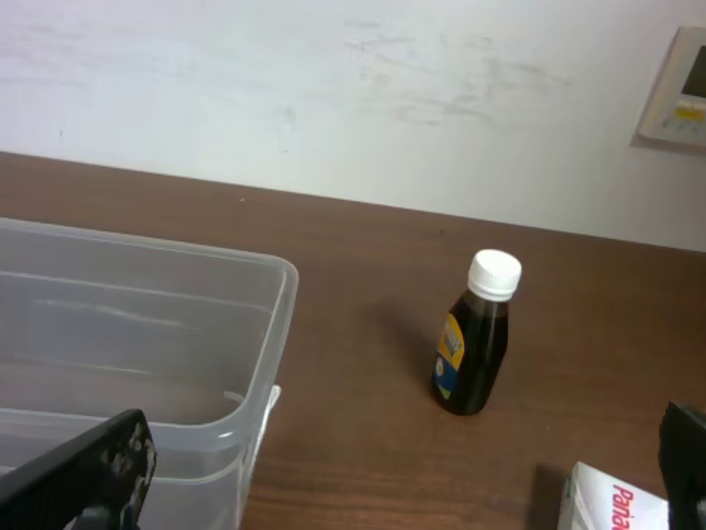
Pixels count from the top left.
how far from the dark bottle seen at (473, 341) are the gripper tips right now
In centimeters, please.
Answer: 22.2cm.
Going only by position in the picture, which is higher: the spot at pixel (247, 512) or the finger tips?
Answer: The finger tips.
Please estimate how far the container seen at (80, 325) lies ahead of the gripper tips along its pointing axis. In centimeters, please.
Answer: 17.9cm.
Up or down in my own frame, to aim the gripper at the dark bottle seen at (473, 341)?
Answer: Down.
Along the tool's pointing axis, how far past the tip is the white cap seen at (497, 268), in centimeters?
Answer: 19.4cm.
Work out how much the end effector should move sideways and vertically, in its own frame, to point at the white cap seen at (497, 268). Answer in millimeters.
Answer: Right 65mm / down 57mm.
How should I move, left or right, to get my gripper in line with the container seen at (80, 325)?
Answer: Left.
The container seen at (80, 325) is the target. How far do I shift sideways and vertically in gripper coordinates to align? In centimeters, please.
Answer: Left 18.9cm / down 8.9cm.
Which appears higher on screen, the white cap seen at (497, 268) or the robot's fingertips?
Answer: The white cap seen at (497, 268).
